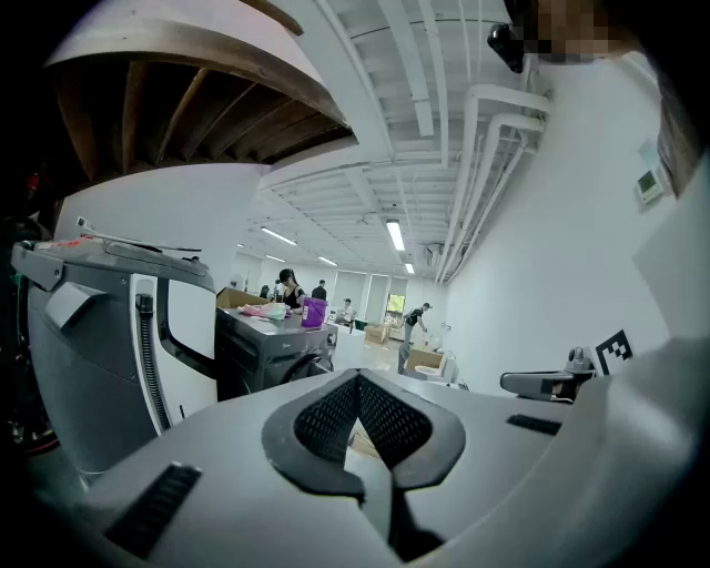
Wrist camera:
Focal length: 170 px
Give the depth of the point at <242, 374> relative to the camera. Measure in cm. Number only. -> 65.8
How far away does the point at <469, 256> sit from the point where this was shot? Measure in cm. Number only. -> 282.3
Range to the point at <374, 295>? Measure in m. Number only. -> 5.019
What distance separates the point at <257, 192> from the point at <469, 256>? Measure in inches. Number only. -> 153.9
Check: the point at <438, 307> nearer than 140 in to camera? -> no
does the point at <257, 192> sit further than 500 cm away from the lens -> no
